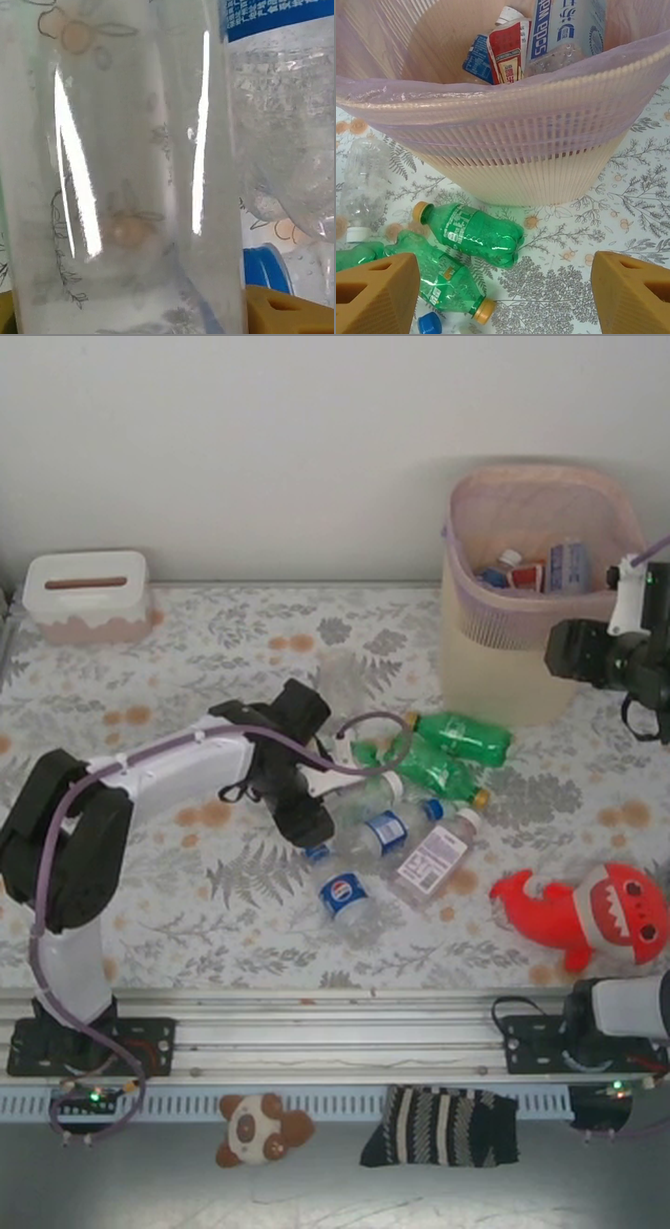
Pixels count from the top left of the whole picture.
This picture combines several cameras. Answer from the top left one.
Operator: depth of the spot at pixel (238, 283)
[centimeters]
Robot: 7.8 cm
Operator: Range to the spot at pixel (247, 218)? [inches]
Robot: 5.4 in
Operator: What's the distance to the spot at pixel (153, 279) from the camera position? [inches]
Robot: 2.9 in
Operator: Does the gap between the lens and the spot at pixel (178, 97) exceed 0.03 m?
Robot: yes
